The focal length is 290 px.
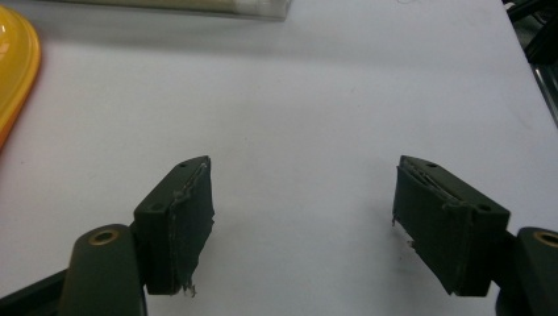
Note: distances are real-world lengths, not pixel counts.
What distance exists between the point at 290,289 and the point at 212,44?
0.504 feet

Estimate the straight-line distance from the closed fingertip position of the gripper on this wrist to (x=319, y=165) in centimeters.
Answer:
2.5

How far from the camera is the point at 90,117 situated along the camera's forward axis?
0.156 metres

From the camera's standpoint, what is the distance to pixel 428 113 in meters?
0.150

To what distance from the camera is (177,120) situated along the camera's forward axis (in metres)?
0.153

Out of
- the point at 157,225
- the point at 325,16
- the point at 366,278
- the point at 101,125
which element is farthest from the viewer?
the point at 325,16

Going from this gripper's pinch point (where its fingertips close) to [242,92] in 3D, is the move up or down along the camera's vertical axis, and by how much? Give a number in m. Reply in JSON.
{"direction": "up", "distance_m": 0.043}

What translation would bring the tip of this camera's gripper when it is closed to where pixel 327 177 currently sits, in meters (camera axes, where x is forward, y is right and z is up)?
(0.019, 0.013, -0.002)

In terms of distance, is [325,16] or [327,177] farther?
[325,16]

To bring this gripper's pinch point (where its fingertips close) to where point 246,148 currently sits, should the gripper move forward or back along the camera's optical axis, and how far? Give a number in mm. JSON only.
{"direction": "forward", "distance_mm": 29}

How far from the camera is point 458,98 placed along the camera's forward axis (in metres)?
0.155

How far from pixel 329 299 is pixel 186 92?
12.8 cm

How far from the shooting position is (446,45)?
0.178 meters

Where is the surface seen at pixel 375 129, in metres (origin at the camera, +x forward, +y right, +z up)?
(0.145, 0.049, 0.014)

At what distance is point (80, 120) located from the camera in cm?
15.5

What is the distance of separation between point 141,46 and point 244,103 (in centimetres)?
8.8

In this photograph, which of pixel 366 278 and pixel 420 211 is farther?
pixel 366 278

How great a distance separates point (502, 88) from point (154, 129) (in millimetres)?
191

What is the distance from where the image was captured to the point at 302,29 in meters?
0.191

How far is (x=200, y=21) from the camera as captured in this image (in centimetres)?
20.0

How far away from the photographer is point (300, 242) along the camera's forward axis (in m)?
0.116

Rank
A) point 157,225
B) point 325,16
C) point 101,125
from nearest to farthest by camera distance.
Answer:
point 157,225
point 101,125
point 325,16

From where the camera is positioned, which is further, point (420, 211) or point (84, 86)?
point (84, 86)

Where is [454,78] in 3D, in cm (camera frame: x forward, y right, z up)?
(16.3, 10.1, 4.6)

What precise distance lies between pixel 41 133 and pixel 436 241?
7.38 inches

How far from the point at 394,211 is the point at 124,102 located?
0.497ft

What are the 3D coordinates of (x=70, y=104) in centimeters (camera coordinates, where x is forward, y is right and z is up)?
(16.2, -11.8, 3.0)
